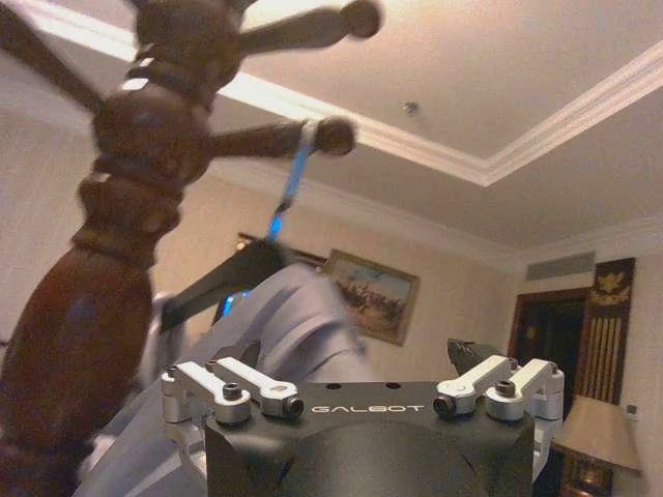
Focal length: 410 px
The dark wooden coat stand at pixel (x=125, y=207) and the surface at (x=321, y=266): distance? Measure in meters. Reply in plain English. It's about 3.10 meters.
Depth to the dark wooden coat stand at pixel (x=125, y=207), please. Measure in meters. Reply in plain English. Close to 0.28 meters.
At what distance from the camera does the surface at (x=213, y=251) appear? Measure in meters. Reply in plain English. The surface at (x=213, y=251) sits about 3.30 meters away.
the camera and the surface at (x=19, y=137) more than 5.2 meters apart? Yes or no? No.
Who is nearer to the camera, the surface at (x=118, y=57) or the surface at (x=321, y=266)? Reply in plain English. It looks like the surface at (x=118, y=57) is nearer.
